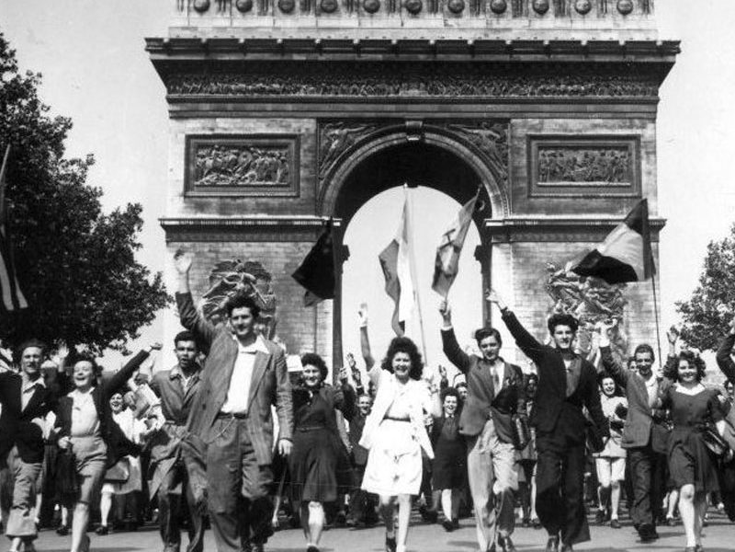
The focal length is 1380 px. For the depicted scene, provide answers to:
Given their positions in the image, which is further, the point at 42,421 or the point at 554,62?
the point at 554,62

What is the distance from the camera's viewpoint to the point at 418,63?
34.1m

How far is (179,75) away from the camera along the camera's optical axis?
3414 cm

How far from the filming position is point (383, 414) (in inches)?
492

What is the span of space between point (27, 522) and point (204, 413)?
2.64 m

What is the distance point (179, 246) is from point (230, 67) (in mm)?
4635

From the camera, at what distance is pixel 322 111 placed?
3422 cm

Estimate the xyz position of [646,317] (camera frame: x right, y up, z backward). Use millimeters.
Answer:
(6820, -1023, -33452)

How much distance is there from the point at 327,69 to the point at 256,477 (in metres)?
25.4

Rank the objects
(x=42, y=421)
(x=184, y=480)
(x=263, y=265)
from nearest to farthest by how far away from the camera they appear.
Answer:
(x=184, y=480)
(x=42, y=421)
(x=263, y=265)

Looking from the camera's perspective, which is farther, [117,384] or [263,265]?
[263,265]

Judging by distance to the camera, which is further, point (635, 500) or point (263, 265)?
point (263, 265)

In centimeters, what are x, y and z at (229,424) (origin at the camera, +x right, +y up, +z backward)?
(-98, -105, -976)

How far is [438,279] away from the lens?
14.3 m

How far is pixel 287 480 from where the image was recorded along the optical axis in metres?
16.3

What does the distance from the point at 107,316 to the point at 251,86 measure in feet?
54.1

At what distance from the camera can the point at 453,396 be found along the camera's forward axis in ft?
59.8

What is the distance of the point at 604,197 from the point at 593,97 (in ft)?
8.38

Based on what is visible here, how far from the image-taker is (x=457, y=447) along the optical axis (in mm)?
17999

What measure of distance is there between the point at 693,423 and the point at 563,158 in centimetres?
2204

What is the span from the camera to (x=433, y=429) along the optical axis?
64.3 feet

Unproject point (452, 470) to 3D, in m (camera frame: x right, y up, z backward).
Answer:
(1.10, -2.52, -17.83)

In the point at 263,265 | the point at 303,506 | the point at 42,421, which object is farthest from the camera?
the point at 263,265
